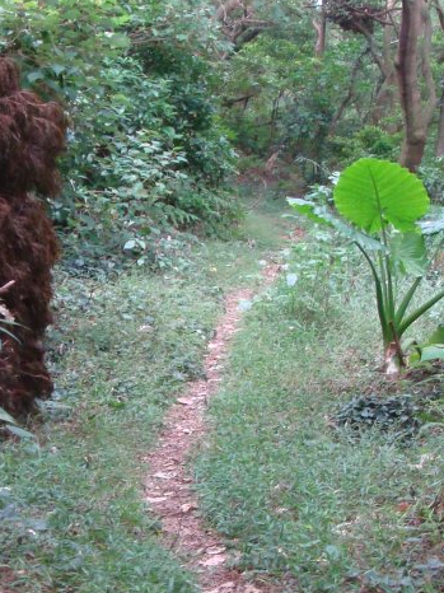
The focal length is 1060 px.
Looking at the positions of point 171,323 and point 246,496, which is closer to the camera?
point 246,496

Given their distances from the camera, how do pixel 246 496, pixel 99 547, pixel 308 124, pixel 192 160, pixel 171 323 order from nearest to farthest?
1. pixel 99 547
2. pixel 246 496
3. pixel 171 323
4. pixel 192 160
5. pixel 308 124

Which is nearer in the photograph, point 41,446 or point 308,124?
point 41,446

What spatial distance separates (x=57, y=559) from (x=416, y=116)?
440 inches

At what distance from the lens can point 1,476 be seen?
18.7 feet

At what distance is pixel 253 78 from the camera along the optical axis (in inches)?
1045

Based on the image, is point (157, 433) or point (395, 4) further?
point (395, 4)

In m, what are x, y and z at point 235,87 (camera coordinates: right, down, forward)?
(0.31, -5.07, 26.33)

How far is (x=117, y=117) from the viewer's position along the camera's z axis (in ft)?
38.1

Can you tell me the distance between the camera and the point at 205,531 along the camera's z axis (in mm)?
6028

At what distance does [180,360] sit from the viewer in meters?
9.26

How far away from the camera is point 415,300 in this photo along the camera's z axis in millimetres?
11657

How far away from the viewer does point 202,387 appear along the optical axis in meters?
8.96

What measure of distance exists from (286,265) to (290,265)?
1.81 ft

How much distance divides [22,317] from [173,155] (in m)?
7.64

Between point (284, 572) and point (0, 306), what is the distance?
2017 millimetres

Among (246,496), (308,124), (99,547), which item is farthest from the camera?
(308,124)

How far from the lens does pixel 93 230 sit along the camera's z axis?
12.1 meters

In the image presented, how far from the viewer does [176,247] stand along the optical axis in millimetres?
14059

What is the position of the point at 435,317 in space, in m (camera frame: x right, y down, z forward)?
(1.96, 0.20, 10.07)

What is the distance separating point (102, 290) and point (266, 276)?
4.32m

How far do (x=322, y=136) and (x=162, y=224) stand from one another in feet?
47.8

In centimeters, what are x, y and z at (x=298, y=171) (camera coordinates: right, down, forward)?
(189, -314, 2732)
